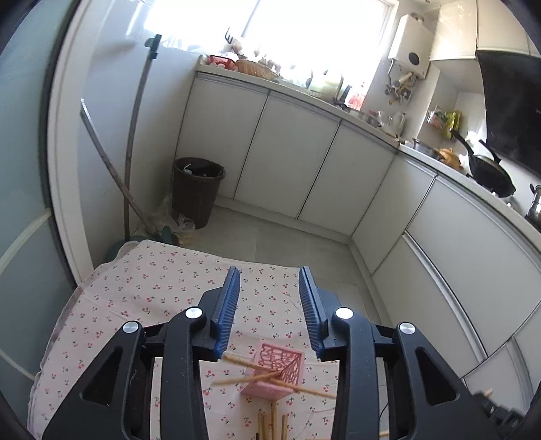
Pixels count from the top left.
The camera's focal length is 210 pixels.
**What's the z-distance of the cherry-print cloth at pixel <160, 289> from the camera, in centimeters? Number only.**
40.3

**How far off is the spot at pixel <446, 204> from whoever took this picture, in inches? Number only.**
26.2

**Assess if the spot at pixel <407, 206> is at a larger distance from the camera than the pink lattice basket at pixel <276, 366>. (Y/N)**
Y

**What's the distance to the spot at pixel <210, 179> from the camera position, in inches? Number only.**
35.0

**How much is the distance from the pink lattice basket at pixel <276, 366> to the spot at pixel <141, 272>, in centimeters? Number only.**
35.4

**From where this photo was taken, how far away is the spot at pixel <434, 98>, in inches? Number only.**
41.2

